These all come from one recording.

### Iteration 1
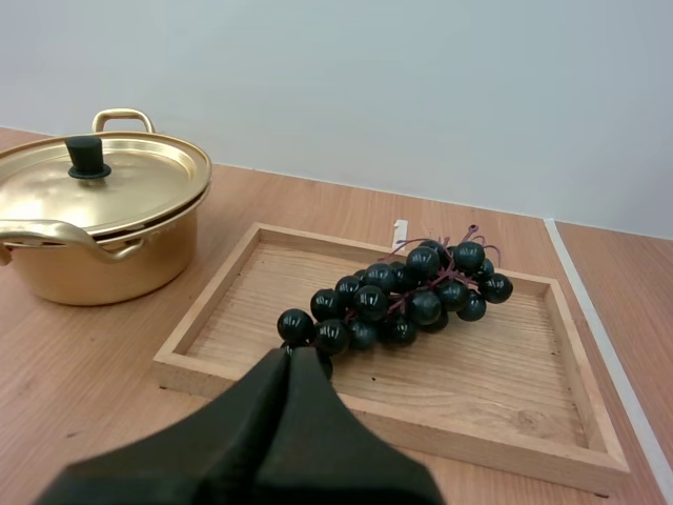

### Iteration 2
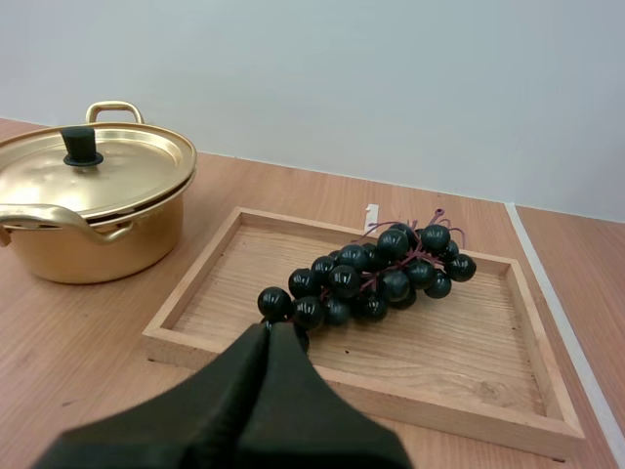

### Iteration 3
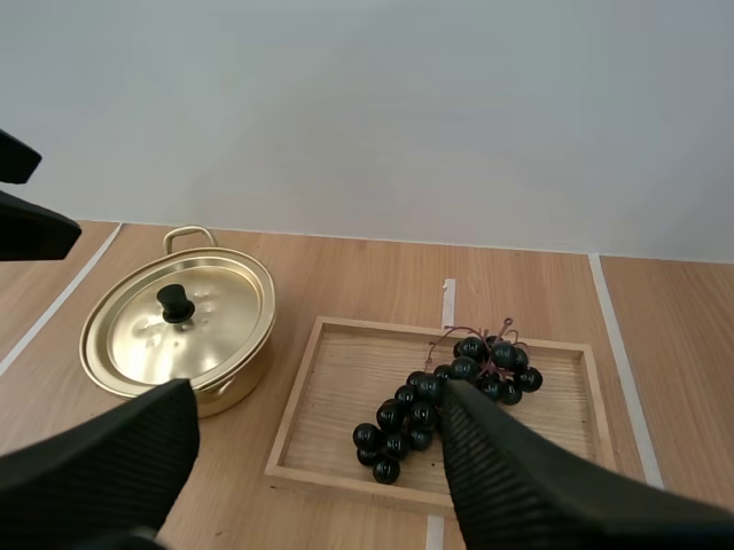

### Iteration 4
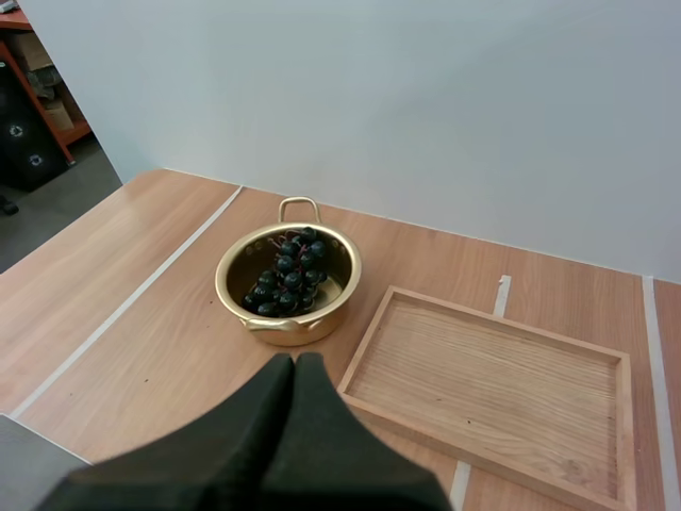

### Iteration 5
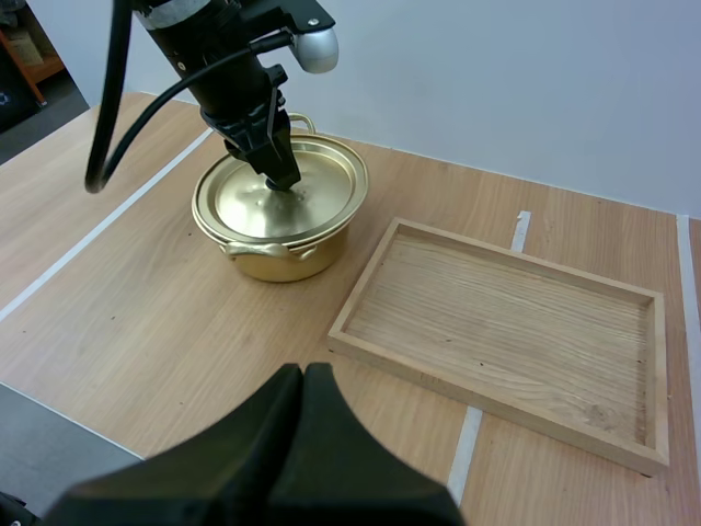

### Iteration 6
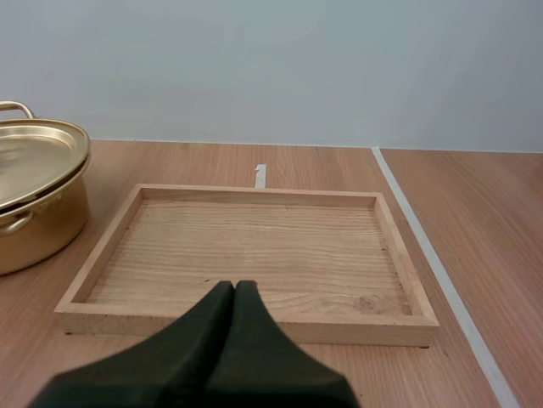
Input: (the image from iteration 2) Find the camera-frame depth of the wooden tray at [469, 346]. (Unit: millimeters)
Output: Around 268 millimeters.
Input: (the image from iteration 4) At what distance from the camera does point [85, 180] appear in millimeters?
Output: Around 2130 millimeters.
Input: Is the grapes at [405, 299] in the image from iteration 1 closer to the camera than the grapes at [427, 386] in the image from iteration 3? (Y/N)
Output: Y.
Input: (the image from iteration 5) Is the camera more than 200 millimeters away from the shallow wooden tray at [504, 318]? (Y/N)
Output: Y.
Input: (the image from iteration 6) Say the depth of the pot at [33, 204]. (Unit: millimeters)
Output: Around 241 millimeters.
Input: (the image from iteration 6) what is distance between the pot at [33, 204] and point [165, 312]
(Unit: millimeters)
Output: Around 129 millimeters.
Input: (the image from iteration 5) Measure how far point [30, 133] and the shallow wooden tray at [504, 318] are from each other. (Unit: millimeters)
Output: Around 2349 millimeters.
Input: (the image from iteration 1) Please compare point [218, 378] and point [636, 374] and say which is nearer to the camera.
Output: Point [218, 378].
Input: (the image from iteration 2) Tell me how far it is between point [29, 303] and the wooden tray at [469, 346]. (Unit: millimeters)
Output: Around 321 millimeters.
